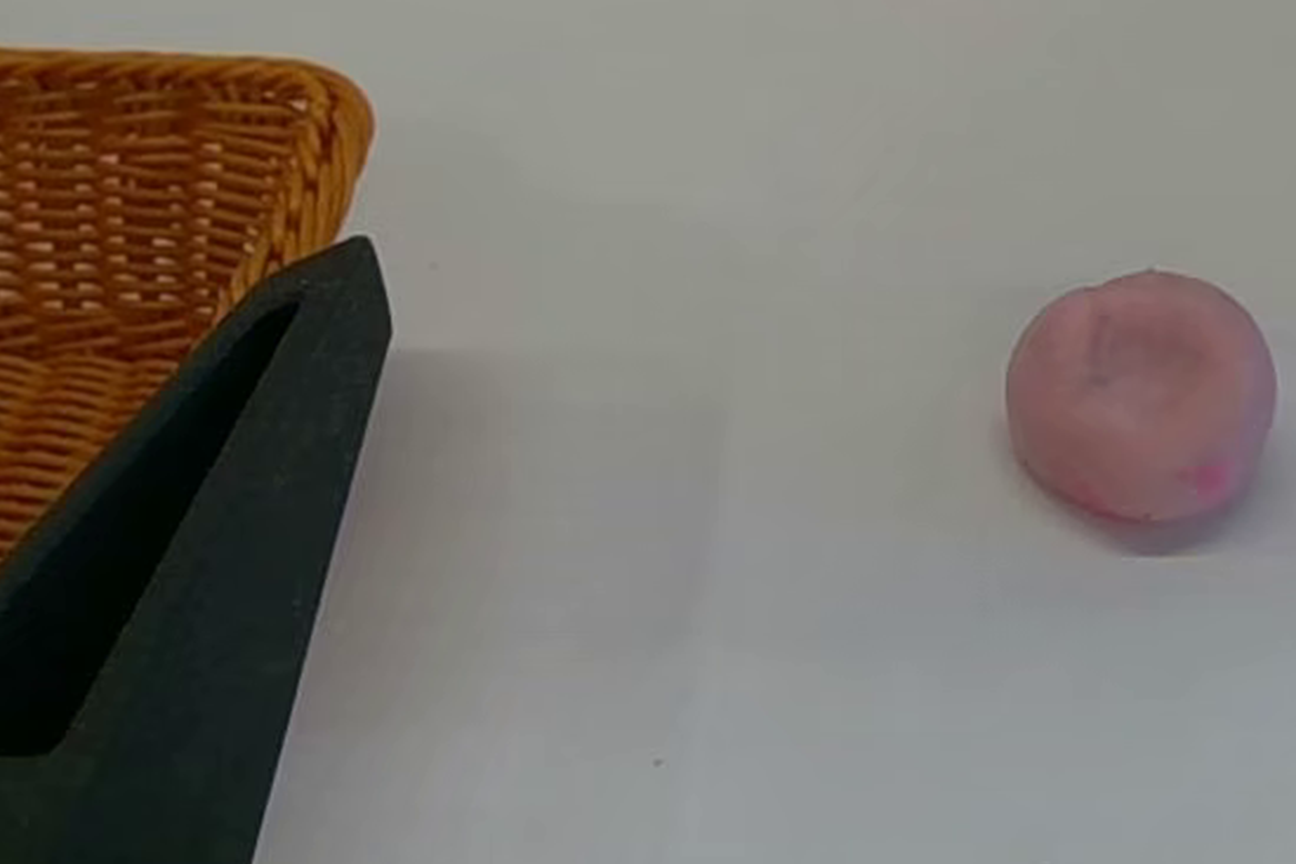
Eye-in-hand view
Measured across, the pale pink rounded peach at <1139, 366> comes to 2.3 inches.
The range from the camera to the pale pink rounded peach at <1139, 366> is 13.3 inches.
